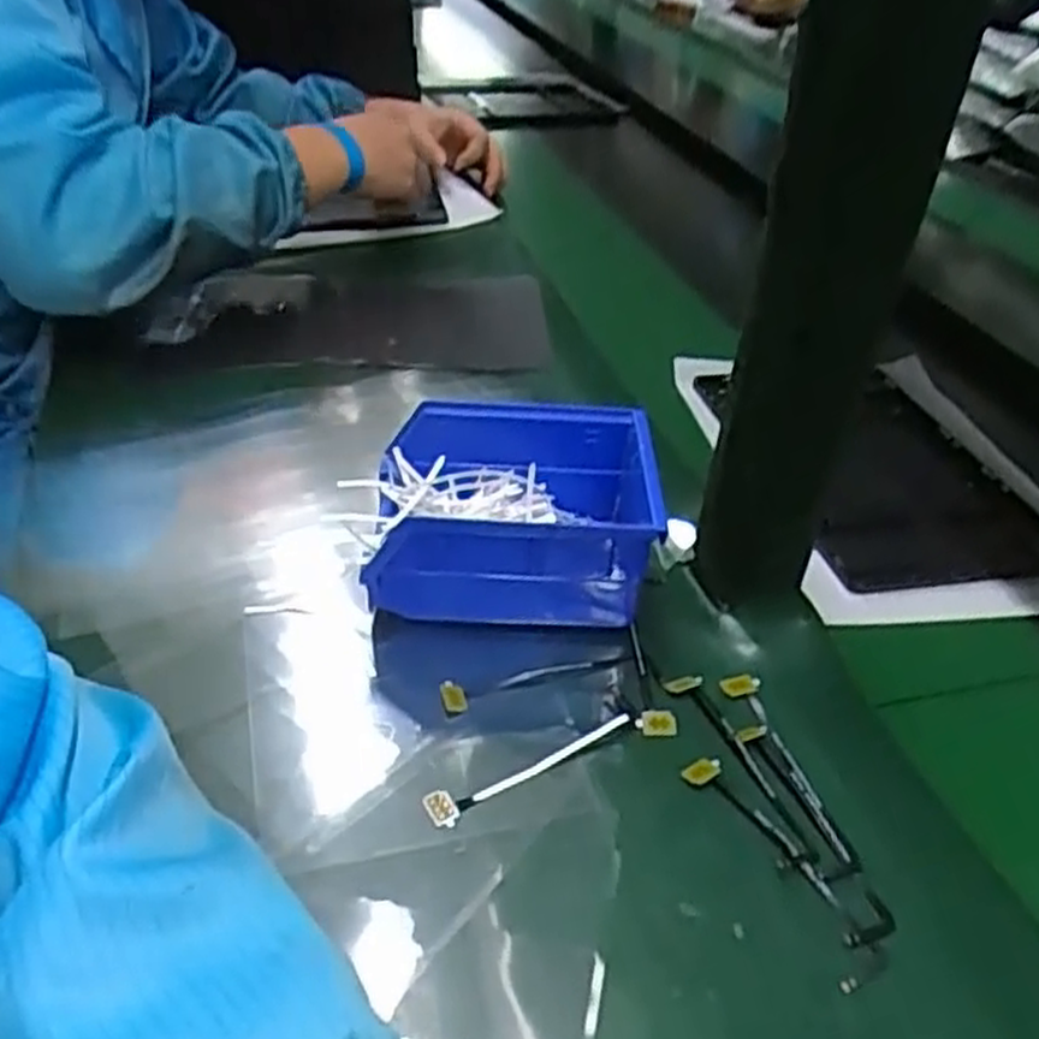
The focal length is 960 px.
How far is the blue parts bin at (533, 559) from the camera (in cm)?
49.0
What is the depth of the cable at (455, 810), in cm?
41.2
